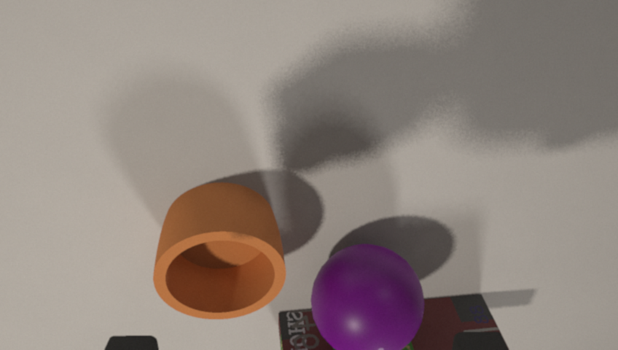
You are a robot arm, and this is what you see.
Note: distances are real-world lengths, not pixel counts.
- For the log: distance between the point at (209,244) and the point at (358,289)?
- roughly 5.2 centimetres
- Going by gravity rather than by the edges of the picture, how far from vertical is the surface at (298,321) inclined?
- roughly 0 deg
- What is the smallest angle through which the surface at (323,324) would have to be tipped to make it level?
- roughly 63 deg
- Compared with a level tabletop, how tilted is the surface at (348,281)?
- roughly 77 deg
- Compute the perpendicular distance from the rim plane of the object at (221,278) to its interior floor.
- roughly 1.8 centimetres
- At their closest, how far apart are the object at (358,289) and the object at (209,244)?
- roughly 1.5 centimetres
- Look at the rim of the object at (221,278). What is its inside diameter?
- roughly 3.3 centimetres
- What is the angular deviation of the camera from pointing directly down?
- roughly 39 deg
